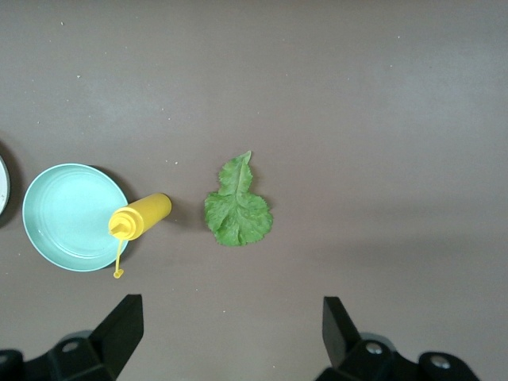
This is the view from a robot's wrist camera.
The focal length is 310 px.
To check whether a tray fits between them, you run a ruler from the leaf toward the yellow squeeze bottle at [136, 217]. Which way in the picture does it point, right or left? left
On a slide of this picture viewed from its reverse side, which way from the leaf is the yellow squeeze bottle at [136, 217], right or left? right
